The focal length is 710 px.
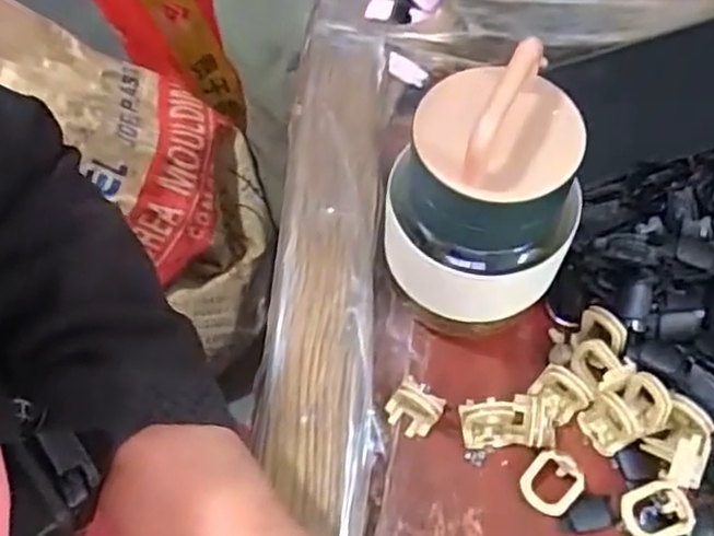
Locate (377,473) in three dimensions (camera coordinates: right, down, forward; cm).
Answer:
(0.9, 8.8, 30.2)

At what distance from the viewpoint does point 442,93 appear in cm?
25.0

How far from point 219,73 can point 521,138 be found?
753 millimetres

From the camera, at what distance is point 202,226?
2.685 feet

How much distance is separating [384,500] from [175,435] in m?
0.104

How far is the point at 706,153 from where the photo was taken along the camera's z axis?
33.0 cm

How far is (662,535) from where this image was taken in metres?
0.279

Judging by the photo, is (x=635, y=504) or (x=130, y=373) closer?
(x=130, y=373)

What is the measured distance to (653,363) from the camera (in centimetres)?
29.8

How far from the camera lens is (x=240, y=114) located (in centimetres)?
98.0

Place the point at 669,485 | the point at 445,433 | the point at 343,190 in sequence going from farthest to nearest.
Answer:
1. the point at 343,190
2. the point at 445,433
3. the point at 669,485

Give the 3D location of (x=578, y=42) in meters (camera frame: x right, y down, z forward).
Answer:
(0.119, -0.121, 0.378)

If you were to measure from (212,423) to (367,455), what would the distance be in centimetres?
8.4

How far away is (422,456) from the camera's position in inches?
12.02

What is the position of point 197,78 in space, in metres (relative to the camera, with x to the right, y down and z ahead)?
(-0.210, -0.250, 0.930)

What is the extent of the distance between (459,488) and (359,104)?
0.204 metres

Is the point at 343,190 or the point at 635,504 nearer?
the point at 635,504

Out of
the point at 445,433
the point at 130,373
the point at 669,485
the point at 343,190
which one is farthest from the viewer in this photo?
the point at 343,190

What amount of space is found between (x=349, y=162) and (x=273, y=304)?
0.084 m

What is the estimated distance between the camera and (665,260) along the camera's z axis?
0.313 metres

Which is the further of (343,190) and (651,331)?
(343,190)

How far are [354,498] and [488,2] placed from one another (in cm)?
27.2

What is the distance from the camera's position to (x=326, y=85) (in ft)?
1.271
